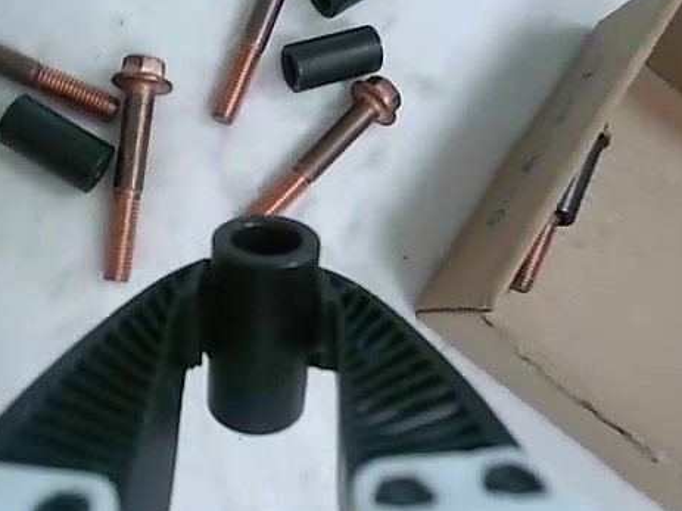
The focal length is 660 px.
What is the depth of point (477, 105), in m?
0.264
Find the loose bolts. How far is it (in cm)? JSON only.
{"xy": [131, 153], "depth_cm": 22.2}
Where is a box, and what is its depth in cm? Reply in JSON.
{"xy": [535, 208], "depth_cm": 20.5}
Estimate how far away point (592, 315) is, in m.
0.252
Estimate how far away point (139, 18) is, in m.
0.242
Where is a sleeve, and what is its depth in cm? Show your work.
Location: (262, 330)
Opposite edges: (260, 215), (260, 433)
Apparent size = 433 - 215 = 218 px
True size: about 4.2 cm
Depth = focal length * true size / apparent size = 660 * 4.2 / 218 = 12.7 cm
